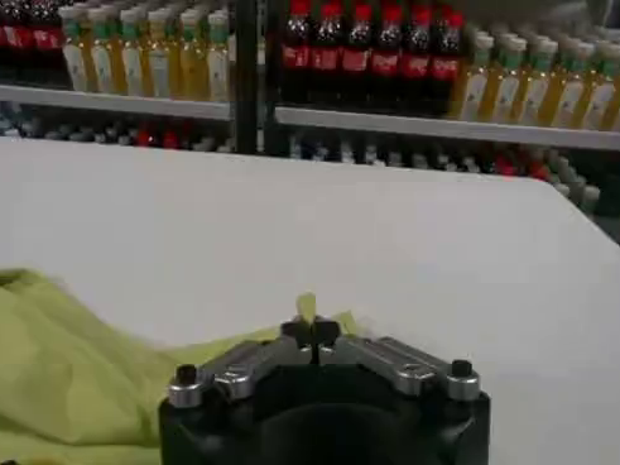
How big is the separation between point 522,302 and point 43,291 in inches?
15.42

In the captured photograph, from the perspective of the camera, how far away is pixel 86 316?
30.2cm

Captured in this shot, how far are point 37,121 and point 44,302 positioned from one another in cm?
117.7

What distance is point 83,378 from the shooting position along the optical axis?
0.837ft

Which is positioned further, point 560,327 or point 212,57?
point 212,57

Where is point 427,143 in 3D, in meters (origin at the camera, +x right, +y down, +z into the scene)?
(0.358, -0.271, 1.289)

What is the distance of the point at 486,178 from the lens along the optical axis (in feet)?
1.921

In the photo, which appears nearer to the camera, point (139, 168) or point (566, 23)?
point (139, 168)

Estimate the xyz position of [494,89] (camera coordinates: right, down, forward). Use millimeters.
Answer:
(436, -339, 1002)

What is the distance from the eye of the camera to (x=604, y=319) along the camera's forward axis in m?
0.349

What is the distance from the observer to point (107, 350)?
0.276 metres

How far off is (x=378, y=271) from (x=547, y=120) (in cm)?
88.3

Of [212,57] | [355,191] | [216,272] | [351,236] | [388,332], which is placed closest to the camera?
[388,332]

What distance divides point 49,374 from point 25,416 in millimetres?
29

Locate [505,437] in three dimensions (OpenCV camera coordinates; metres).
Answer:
(0.116, 0.122, 0.247)

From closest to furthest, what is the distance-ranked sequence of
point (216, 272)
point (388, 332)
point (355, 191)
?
point (388, 332), point (216, 272), point (355, 191)

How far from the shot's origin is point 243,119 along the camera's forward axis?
0.963 meters

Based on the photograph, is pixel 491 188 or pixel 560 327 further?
pixel 491 188

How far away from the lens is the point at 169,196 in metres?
0.474

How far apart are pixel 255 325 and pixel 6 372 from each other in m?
0.159

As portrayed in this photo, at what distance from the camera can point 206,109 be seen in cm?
103.6

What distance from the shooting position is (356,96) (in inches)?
41.20

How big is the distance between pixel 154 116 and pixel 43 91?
0.285 metres
